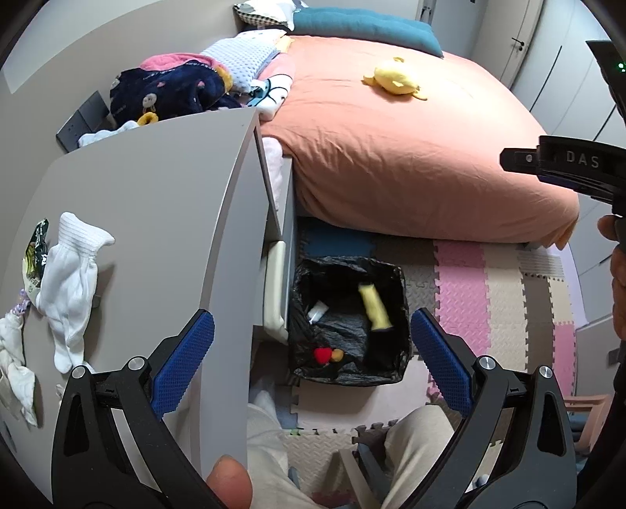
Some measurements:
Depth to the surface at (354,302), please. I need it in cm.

Roughly 87.3 cm.

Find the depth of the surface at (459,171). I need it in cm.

Looks like 66.1 cm.

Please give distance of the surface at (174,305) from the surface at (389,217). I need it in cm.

Somewhere around 82.2 cm.

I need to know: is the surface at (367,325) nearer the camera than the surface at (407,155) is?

no

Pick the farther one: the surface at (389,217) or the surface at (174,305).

The surface at (389,217).

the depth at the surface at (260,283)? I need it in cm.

The depth is 49.1 cm.

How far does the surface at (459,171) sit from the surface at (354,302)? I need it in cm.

59.7 cm

